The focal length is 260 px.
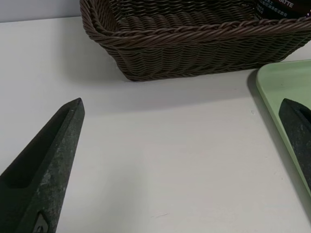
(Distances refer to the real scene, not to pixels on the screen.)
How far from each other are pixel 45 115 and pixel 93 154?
0.084 metres

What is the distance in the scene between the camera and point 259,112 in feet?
1.049

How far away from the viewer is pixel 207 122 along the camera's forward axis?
31.1 cm

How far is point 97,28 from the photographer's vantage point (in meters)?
0.258

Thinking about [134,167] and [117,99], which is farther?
[117,99]

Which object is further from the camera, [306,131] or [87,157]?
[87,157]

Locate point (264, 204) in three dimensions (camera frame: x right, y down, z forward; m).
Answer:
(0.107, 0.086, 0.256)

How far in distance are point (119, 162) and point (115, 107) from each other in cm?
7.4

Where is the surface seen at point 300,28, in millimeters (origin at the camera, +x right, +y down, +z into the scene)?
(150, -91, 266)

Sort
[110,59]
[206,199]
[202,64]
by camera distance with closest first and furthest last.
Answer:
1. [206,199]
2. [202,64]
3. [110,59]

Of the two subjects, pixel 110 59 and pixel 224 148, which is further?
pixel 110 59

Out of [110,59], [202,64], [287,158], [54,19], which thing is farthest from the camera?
[54,19]

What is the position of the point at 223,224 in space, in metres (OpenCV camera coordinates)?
(0.064, 0.101, 0.245)

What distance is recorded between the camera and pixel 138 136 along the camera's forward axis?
0.301m

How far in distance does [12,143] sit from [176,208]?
19.6cm

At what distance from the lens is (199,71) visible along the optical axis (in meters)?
0.344

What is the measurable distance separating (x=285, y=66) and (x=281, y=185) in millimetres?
170

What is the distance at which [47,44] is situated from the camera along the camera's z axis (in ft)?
1.286

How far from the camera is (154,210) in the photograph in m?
0.253

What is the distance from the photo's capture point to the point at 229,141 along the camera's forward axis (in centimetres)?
29.6

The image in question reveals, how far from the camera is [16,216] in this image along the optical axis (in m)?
0.064

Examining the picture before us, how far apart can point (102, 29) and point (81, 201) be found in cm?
17.1

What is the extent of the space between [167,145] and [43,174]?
221 mm
